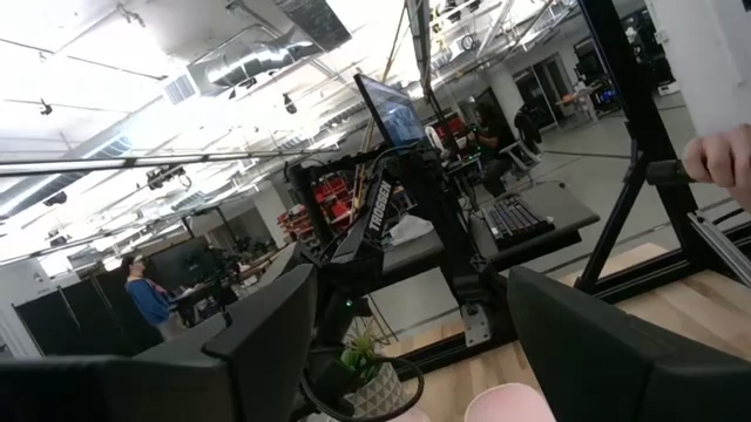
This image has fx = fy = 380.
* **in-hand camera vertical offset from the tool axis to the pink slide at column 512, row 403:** down: 21.1 cm
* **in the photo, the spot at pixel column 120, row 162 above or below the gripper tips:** above
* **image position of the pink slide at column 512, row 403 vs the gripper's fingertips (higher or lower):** lower
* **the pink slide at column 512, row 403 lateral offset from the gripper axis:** right: 10.5 cm
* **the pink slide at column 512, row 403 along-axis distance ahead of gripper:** 15.5 cm
